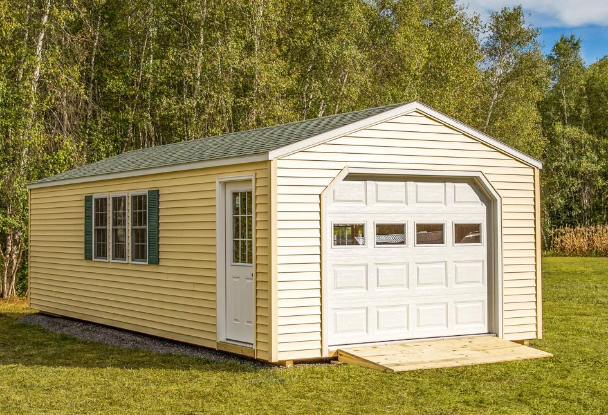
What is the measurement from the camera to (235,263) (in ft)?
30.5

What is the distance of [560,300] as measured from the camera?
15.8 metres

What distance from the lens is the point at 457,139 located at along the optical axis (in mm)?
9867

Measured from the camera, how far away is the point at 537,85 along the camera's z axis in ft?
128

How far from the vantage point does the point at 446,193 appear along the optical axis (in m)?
9.95

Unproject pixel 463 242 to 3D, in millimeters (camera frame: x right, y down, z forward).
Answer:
(2267, 503, 10055)

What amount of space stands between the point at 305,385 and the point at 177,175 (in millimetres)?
3991

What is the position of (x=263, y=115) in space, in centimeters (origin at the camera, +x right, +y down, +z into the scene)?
(-119, -271, 2081)

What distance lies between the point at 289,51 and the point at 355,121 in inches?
615

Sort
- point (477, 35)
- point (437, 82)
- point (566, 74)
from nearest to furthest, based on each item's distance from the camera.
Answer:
point (437, 82) < point (477, 35) < point (566, 74)

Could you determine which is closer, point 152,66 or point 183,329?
point 183,329

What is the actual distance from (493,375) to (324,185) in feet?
9.88

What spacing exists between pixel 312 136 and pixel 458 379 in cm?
338

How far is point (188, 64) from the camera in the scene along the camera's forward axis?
2017 centimetres

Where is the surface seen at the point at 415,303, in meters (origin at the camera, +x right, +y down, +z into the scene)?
(1.52, 1.30, 9.62)

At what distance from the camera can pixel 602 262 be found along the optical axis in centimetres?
2541

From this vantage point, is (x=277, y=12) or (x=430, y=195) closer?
(x=430, y=195)

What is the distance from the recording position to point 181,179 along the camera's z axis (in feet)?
33.3

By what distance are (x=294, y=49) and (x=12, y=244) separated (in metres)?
11.5

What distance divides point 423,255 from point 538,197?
2001mm

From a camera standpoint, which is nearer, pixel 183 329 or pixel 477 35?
pixel 183 329

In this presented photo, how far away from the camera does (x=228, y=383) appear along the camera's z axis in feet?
25.4

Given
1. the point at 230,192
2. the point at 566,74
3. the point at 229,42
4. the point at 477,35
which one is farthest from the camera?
the point at 566,74
